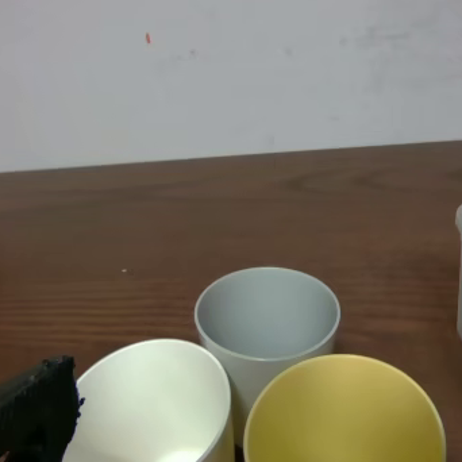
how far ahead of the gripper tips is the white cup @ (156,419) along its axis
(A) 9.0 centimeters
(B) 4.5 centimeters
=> A
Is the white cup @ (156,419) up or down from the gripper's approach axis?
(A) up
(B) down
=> B
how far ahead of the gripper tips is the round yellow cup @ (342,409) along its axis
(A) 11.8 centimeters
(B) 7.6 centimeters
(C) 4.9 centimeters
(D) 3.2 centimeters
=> B
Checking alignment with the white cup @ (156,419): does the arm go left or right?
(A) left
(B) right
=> A
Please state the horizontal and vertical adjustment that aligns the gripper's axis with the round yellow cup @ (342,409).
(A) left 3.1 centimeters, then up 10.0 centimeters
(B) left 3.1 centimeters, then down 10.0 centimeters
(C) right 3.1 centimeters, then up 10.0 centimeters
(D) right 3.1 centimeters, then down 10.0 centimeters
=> D
